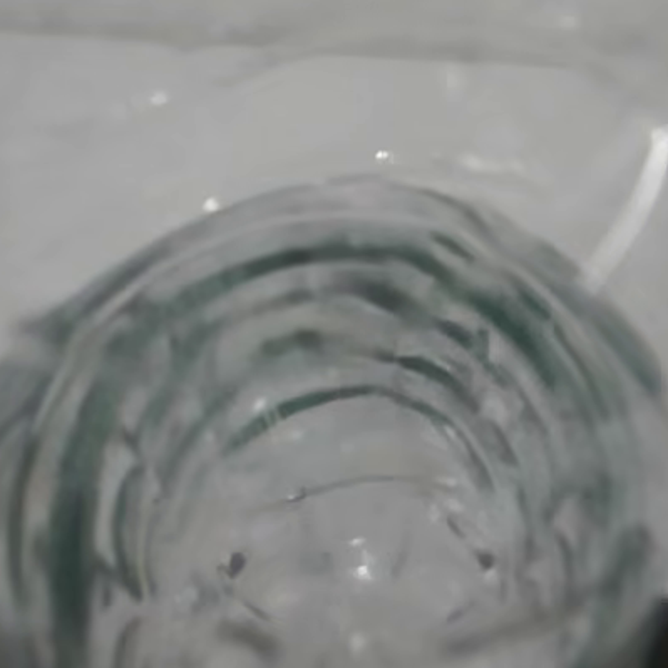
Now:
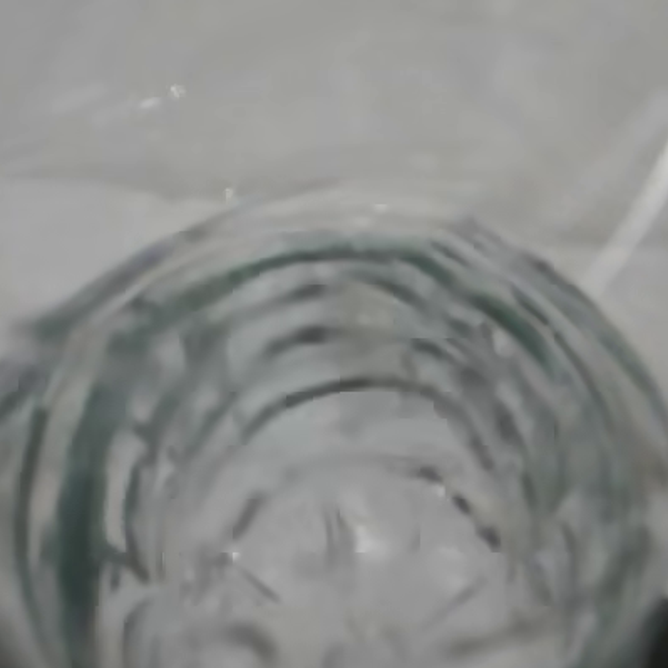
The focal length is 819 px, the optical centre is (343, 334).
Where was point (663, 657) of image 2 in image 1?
on the gripper
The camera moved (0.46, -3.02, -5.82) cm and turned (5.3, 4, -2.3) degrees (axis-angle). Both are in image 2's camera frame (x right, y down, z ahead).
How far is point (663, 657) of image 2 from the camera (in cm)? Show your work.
Match in image 1: it moves with the camera, so can't triangulate
Estimated depth ~ 7.4 cm
